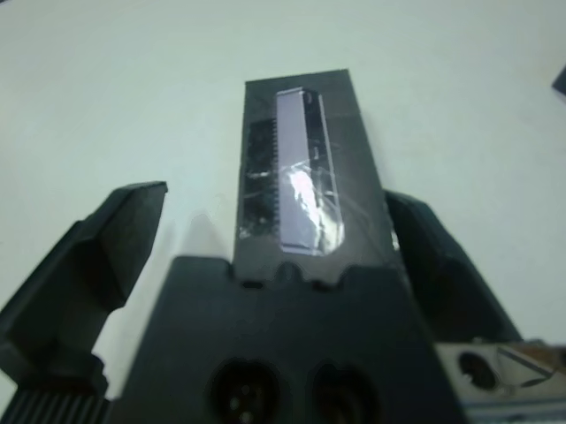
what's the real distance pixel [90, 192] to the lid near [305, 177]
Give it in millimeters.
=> 131 millimeters
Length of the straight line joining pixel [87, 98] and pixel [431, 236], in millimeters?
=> 243 millimeters
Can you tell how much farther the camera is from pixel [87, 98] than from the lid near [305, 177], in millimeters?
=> 101 millimeters
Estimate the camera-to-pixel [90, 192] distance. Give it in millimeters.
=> 152 millimeters
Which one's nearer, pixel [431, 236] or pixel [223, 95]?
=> Pixel [431, 236]
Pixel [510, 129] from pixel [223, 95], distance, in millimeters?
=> 168 millimeters
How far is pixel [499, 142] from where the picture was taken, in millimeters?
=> 129 millimeters
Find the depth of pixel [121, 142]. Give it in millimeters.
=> 169 millimeters
